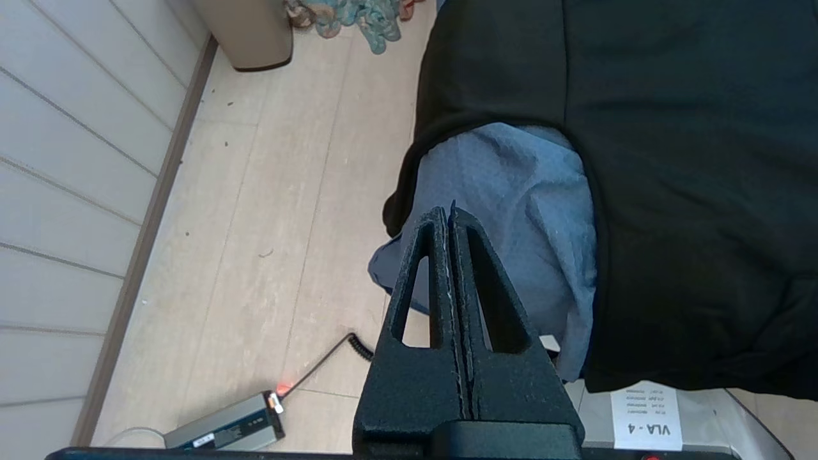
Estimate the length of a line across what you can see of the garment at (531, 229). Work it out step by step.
True size ≈ 19.9 cm
Opposite edges: (438, 145), (594, 286)
Size in pixels = √((594 − 438)² + (286 − 145)²) = 210 px
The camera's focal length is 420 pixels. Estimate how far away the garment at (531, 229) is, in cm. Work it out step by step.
Depth = focal length × true size ÷ size in pixels = 420 × 19.9 ÷ 210 = 39.8 cm
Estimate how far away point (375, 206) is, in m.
1.01
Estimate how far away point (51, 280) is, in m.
0.77
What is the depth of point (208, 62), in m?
1.14
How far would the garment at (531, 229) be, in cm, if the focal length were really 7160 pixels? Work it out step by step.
Depth = focal length × true size ÷ size in pixels = 7160 × 19.9 ÷ 210 = 678.5 cm
